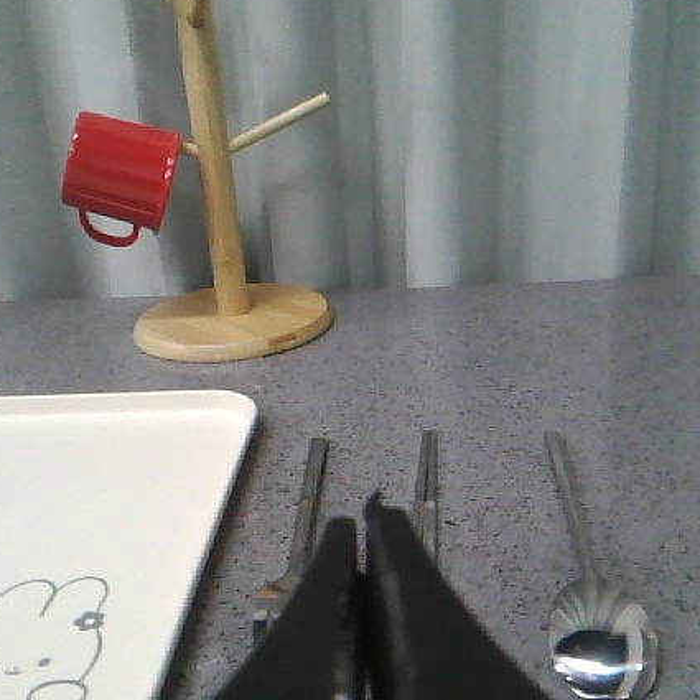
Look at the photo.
forward distance from the fingertips along the tool axis to the spoon near (600, 634) = 5.4in
gripper line-up move for the fork near (270, 597) = Left 1.4in / down 4.8in
Up/down to aim the jaws at the spoon near (600, 634) (camera frame) = Down
the spoon near (600, 634) horizontal side vs hand = Right
fingertip plane to the fork near (270, 597) = 6.0in
